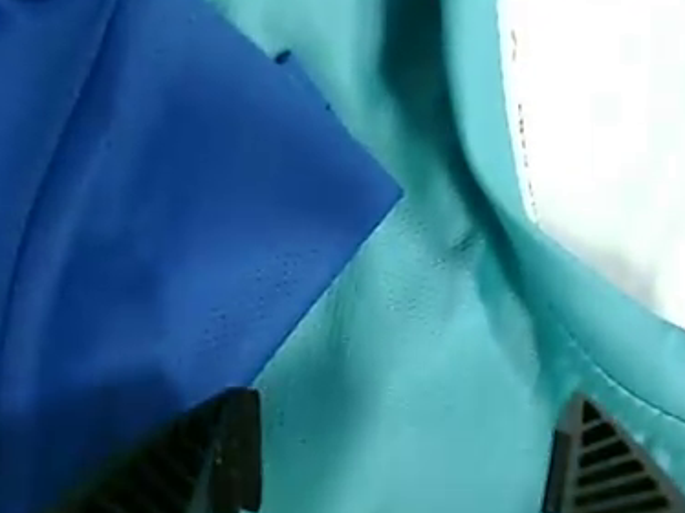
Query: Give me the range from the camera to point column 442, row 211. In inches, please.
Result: 6.1
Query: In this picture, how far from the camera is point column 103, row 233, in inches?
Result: 4.9
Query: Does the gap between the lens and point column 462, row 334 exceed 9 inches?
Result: no
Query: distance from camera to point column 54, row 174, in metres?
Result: 0.118
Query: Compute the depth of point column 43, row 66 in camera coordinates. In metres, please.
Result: 0.116
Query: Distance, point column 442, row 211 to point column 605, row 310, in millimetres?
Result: 33
